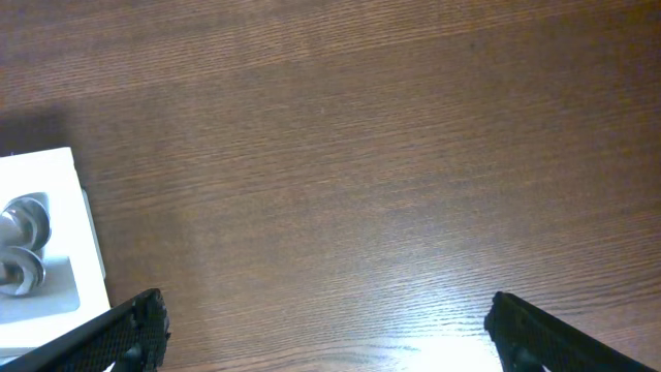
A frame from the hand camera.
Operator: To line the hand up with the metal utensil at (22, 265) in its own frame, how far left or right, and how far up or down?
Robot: left by 22.9 cm, down by 8.6 cm
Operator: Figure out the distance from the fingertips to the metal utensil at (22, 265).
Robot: 27.6 cm
